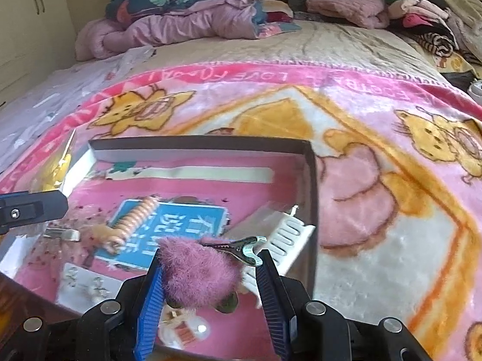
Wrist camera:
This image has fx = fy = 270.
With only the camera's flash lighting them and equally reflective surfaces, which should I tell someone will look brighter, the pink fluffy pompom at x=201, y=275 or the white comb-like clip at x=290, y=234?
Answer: the pink fluffy pompom
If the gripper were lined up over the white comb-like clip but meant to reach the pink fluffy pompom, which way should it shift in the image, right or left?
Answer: left
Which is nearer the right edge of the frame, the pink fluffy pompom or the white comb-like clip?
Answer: the white comb-like clip
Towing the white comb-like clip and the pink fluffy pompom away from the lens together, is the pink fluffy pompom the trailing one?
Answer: yes
